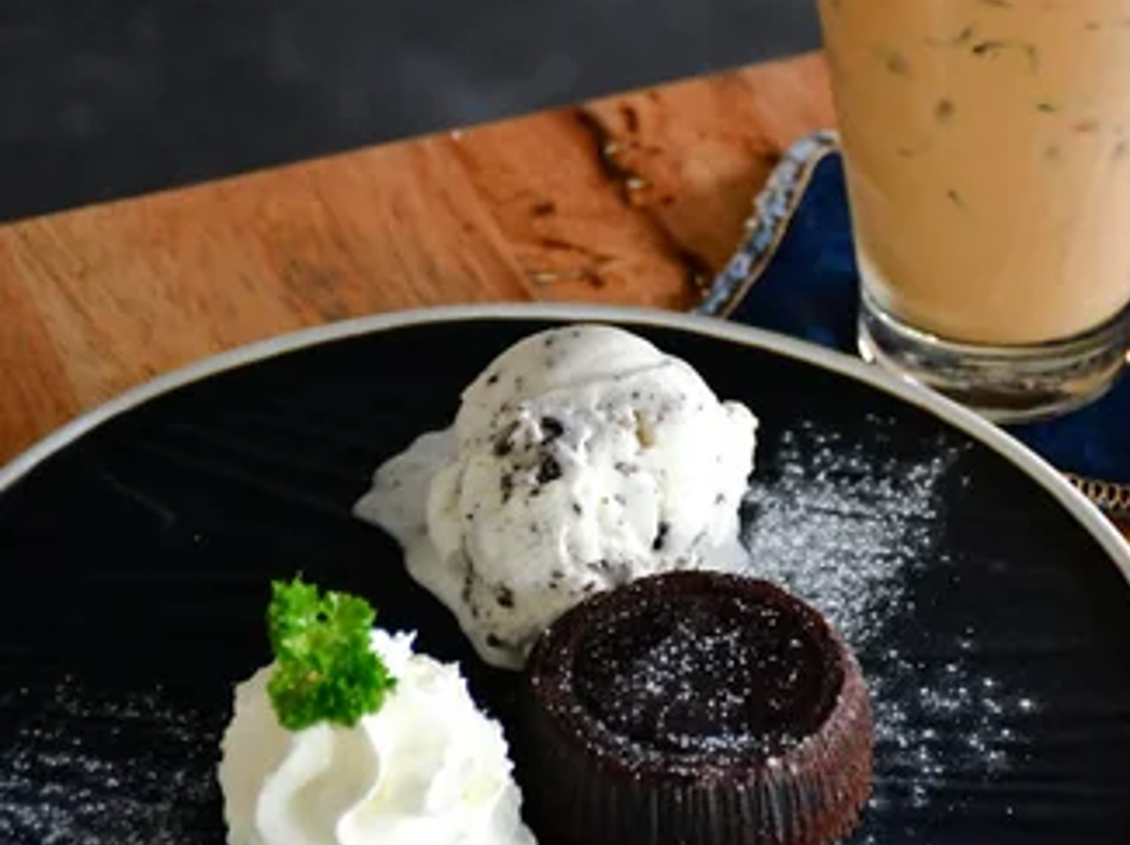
> how far away is the green parsley garnish at pixel (325, 658) from the camera in this shot
Use cm.
81.5 cm
> Guess how far the chocolate lava cake at pixel (693, 735) is from the lens. Use cm.
82.3 cm
> Of the point at (1079, 422) and the point at (558, 641), which sits deeper in the scene?
the point at (1079, 422)
> Depth estimate for the blue fabric coaster at pixel (1086, 439), please. Use cm.
96.7 cm
> Work out how far the blue fabric coaster at pixel (1086, 439) is from the green parsley garnish at pixel (325, 658). Use cm.
21.0 cm
